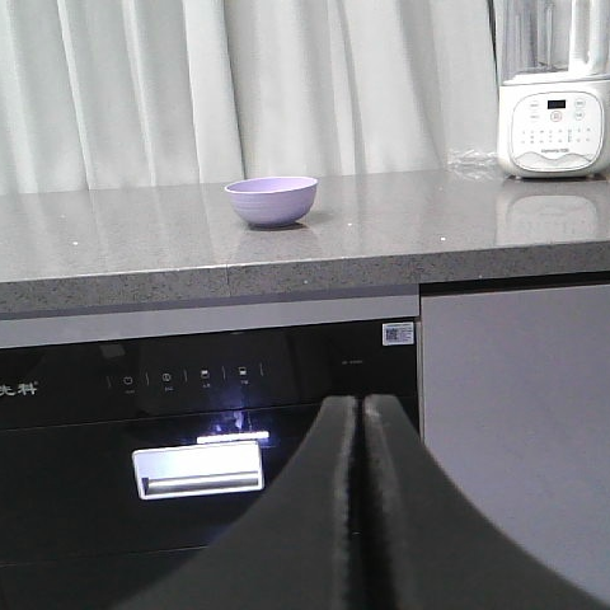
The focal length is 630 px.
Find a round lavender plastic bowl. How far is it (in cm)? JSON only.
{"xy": [276, 200], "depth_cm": 85.6}
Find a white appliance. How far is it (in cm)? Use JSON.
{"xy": [558, 94], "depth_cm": 105.8}
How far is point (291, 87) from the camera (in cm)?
130.0
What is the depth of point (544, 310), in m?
0.785
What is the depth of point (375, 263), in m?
0.741
